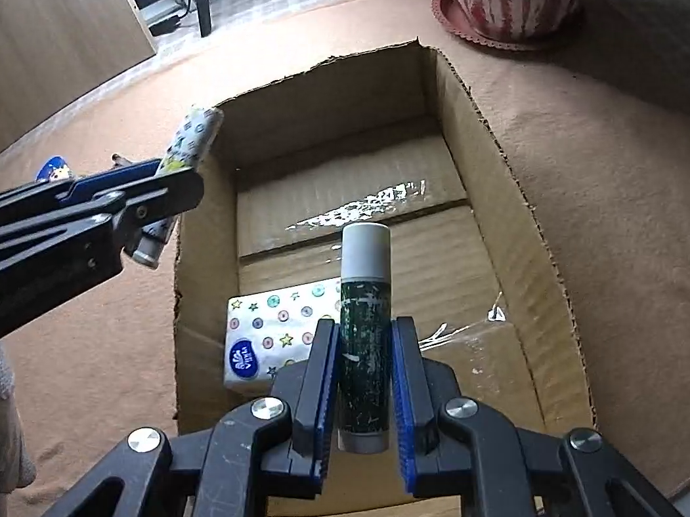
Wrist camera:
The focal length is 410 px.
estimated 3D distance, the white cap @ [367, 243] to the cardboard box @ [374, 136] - 18 cm
